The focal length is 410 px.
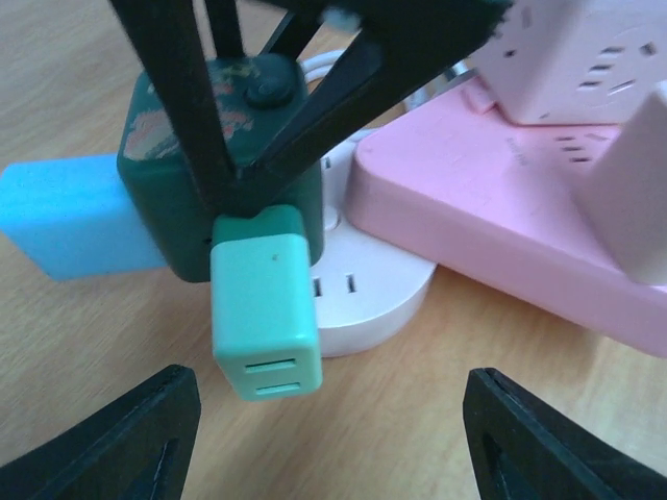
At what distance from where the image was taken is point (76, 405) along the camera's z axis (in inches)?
6.33

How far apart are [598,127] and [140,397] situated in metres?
0.180

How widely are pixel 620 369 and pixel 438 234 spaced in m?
0.102

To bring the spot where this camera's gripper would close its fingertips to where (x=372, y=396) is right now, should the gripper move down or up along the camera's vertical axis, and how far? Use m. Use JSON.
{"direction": "down", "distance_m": 0.026}

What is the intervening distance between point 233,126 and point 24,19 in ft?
1.072

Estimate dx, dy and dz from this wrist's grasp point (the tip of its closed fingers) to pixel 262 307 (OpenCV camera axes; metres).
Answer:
(-0.017, -0.019, 0.004)

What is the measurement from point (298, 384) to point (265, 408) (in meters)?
0.055

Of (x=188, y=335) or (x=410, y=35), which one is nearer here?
(x=410, y=35)

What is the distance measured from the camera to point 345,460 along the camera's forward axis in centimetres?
15.0

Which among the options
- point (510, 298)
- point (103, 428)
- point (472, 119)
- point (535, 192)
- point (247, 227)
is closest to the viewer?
point (103, 428)

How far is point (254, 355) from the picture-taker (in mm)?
96

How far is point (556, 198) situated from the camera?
13.6 cm

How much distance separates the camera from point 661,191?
10.5cm

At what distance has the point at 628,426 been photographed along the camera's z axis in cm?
15.6

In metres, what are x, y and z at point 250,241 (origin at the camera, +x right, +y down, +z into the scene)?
(-0.021, -0.002, 0.110)

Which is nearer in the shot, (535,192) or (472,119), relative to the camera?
(535,192)

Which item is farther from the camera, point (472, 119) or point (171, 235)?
point (472, 119)

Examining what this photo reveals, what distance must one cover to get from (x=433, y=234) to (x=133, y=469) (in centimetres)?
11.3

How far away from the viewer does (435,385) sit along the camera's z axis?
0.165m

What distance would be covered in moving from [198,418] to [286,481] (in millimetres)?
68

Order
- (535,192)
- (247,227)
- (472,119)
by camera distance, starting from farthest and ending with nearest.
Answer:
(472,119)
(535,192)
(247,227)

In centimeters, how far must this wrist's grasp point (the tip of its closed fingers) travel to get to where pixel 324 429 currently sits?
7.1

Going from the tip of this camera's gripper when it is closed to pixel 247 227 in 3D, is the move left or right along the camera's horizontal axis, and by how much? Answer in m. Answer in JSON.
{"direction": "left", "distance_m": 0.023}

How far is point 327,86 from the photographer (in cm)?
8.8

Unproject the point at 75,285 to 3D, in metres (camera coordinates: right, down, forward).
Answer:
(-0.119, 0.018, 0.190)

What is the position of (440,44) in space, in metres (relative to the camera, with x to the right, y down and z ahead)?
(0.018, -0.034, 0.068)

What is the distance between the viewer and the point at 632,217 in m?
0.115
